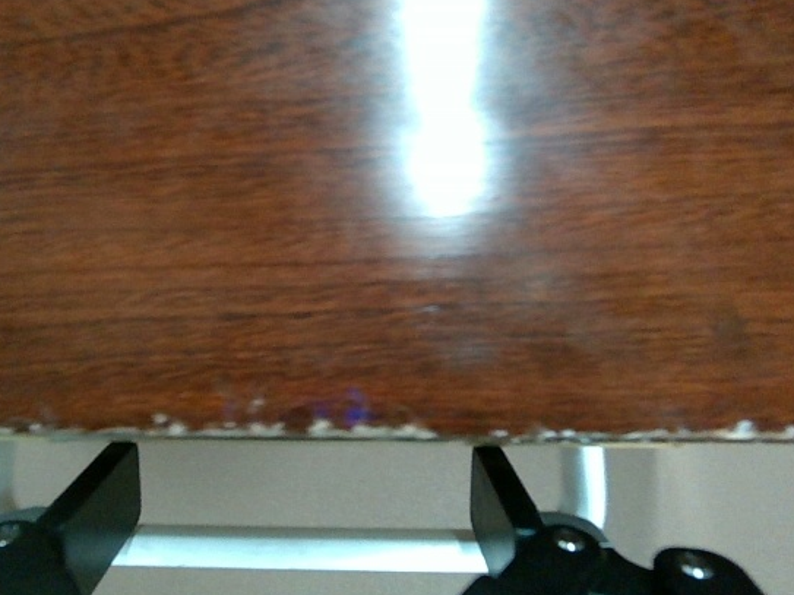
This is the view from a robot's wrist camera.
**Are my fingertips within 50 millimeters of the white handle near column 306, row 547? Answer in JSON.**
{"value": true}

